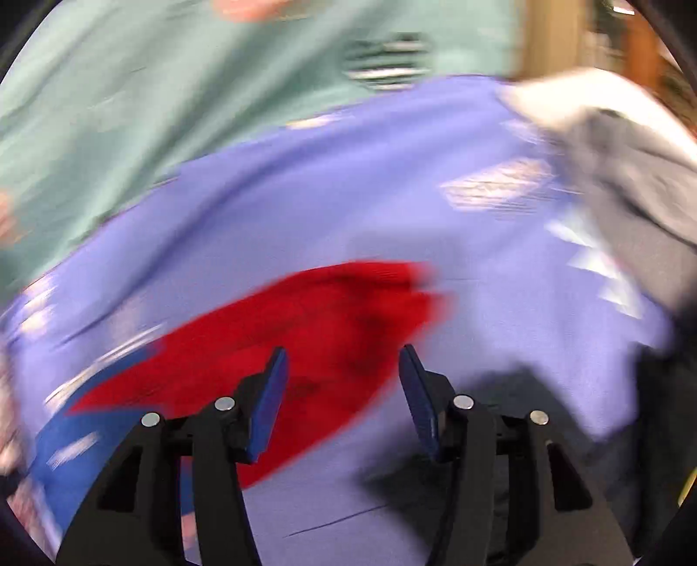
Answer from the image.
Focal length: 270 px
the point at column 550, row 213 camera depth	0.232m
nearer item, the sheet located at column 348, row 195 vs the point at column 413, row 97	The sheet located at column 348, row 195
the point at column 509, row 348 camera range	0.177m
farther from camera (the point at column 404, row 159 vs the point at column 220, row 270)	The point at column 404, row 159
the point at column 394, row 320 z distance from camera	0.193m
